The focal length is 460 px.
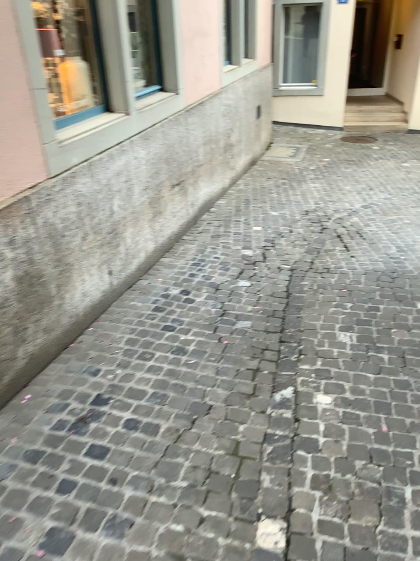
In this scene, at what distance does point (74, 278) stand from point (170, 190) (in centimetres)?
168

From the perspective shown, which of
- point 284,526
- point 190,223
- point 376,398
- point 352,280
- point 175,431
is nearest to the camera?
point 284,526

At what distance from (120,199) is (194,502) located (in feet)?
6.91

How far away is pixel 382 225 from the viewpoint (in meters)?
4.86

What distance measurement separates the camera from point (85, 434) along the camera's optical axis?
2.09 m

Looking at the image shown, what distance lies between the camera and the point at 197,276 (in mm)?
3711

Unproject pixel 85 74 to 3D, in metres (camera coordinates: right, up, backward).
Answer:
(-0.85, 1.38, -3.19)

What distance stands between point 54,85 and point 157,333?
1780 mm

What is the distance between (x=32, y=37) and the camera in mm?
2262

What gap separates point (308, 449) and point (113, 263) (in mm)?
1844

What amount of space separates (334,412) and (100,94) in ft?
8.48

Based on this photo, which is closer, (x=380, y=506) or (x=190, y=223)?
(x=380, y=506)

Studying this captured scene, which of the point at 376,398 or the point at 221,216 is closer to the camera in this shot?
the point at 376,398

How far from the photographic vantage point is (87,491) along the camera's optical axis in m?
1.81

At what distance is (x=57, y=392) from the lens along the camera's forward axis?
235cm

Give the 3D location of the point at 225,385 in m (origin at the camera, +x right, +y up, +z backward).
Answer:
(0.09, -0.59, -2.44)

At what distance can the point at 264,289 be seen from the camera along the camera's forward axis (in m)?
3.52

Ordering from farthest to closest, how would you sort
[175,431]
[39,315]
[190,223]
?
[190,223], [39,315], [175,431]

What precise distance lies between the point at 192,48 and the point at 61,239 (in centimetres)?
258

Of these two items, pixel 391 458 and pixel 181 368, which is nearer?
pixel 391 458

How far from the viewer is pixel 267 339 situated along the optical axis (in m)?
2.87

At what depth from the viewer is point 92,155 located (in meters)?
2.88

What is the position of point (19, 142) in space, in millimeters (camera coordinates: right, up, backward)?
(-915, 637, -2238)
